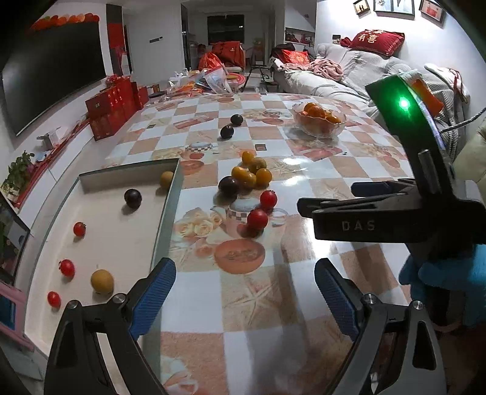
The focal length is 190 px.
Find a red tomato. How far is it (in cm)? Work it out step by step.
Position in the image: (257, 220)
Edges: (247, 219), (268, 219)
Span in pixels = 268 - 247 = 21 px
True span: about 2.3 cm
Depth = focal length * true span / span in pixels = 190 * 2.3 / 21 = 20.8 cm
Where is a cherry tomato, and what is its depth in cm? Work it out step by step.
Position in the image: (269, 196)
Edges: (268, 190), (268, 209)
Span in pixels = 209 - 190 = 19 px
True span: about 2.3 cm
Depth = focal length * true span / span in pixels = 190 * 2.3 / 19 = 23.0 cm
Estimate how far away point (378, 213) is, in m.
0.086
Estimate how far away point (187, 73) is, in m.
1.068
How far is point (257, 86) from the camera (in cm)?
271.2
